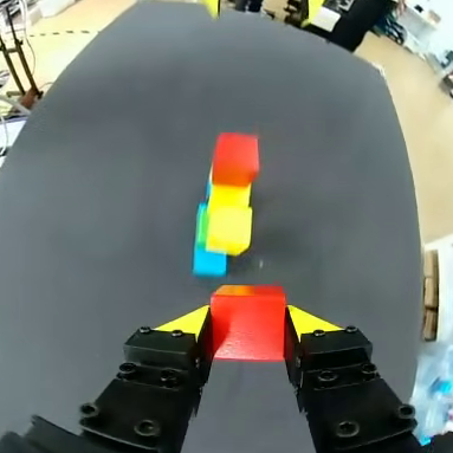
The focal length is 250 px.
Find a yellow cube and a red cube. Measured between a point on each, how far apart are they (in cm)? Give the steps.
Yellow cube: pixel (230, 224), depth ≈ 18.9 cm
Red cube: pixel (234, 156), depth ≈ 17.5 cm
Difference in the image plane ≈ 4.9 cm
Depth difference = 18.9 − 17.5 = 1.4 cm
Distance = √(difference in the image plane² + depth difference²) = √(4.9² + 1.4²) = 5.1 cm
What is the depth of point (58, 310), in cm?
19.3
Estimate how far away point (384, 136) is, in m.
0.426
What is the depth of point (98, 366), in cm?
18.8
